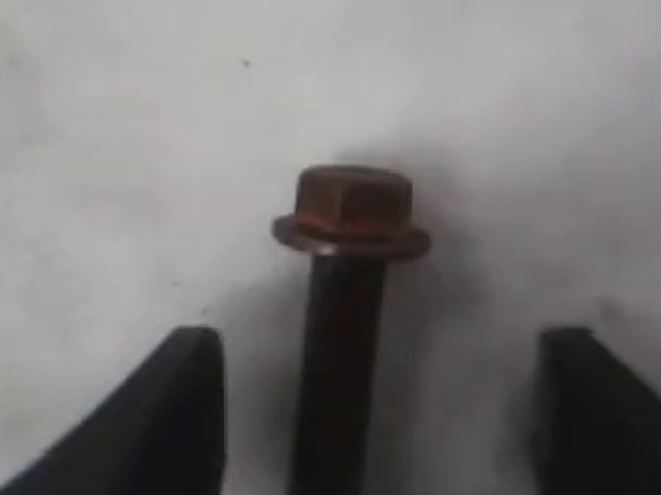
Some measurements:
Can you measure the rust-brown bolt at (349, 224) to point (49, 47)?
A) 0.104m
B) 0.058m
=> B
is point (29, 343) closer than 0.2m to the camera
A) Yes
B) No
=> A
Based on this photo, what's the distance between point (296, 0) and point (172, 480)?
A) 0.067m
B) 0.040m
C) 0.111m
=> A
Let me know whether the rust-brown bolt at (349, 224) is farther from the camera than 0.21m.
A) No
B) Yes
=> A
